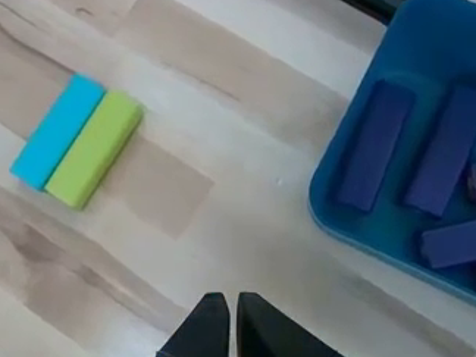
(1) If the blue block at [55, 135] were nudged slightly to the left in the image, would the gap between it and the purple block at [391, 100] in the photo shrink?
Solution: no
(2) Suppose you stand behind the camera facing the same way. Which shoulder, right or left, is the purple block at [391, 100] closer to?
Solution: right
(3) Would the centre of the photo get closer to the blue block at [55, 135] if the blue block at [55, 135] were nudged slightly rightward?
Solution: yes
